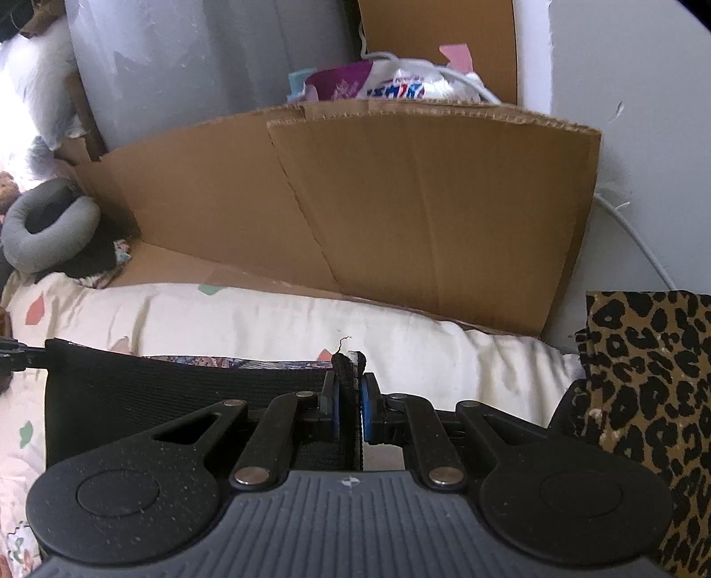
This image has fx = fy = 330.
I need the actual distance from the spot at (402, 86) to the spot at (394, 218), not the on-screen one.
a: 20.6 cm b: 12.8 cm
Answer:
b: 12.8 cm
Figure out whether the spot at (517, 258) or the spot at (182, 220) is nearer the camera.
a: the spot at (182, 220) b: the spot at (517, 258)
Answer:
b: the spot at (517, 258)
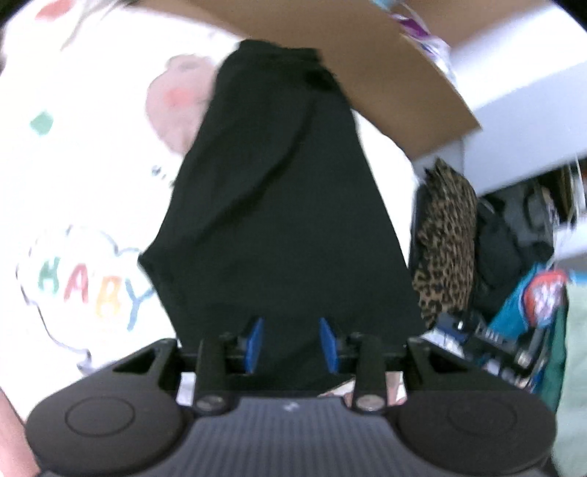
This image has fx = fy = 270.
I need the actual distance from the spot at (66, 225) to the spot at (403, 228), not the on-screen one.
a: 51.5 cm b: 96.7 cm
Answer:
a: 51.5 cm
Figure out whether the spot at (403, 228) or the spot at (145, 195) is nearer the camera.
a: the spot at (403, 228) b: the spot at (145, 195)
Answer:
b: the spot at (145, 195)
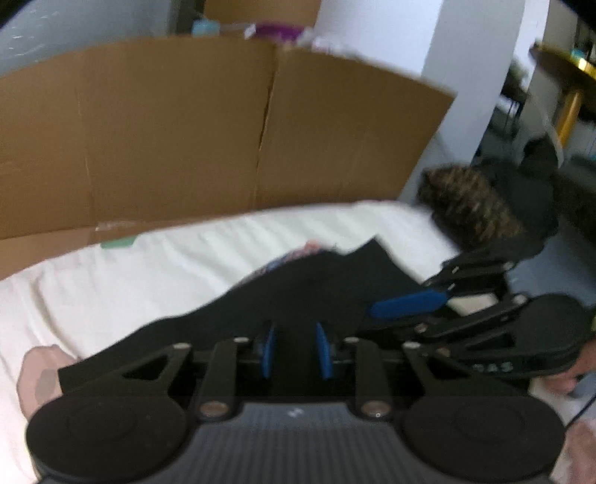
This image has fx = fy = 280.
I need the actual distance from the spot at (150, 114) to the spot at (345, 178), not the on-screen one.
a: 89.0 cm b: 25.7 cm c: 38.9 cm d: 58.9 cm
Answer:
b: 25.7 cm
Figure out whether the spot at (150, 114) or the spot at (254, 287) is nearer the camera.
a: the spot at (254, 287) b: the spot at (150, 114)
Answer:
a: the spot at (254, 287)
